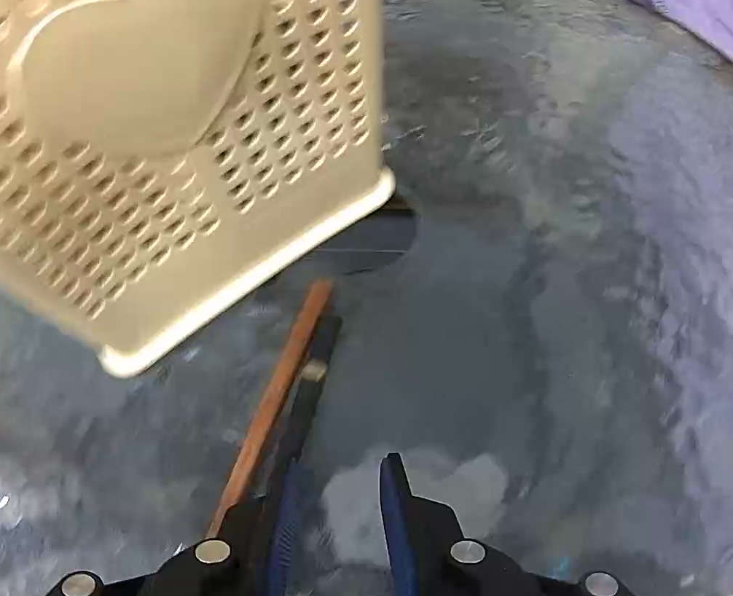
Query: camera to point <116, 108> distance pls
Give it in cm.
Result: 8.6
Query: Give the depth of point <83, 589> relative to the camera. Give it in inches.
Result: 2.2
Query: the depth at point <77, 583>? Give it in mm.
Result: 57
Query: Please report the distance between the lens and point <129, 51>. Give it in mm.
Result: 77
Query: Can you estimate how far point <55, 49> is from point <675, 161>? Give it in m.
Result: 0.266
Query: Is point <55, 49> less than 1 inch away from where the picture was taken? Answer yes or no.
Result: no
